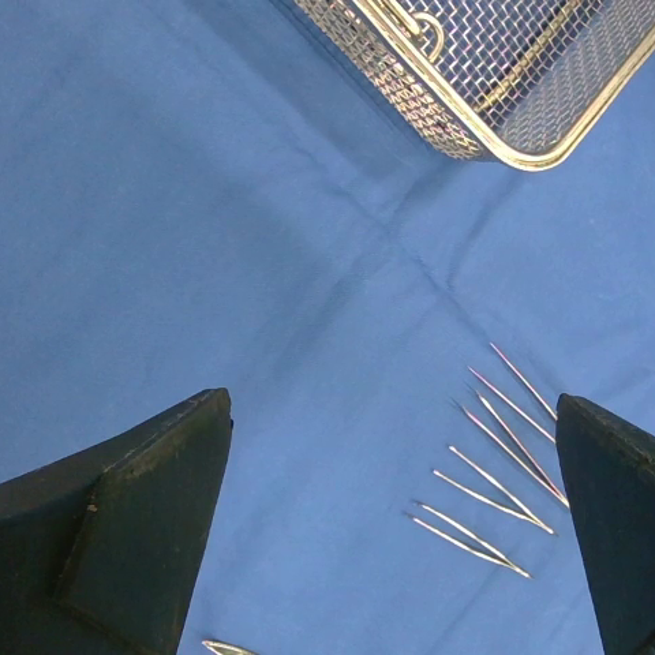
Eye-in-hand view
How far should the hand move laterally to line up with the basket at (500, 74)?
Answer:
About 0.052 metres to the right, I think.
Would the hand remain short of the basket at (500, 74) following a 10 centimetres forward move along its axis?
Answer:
Yes
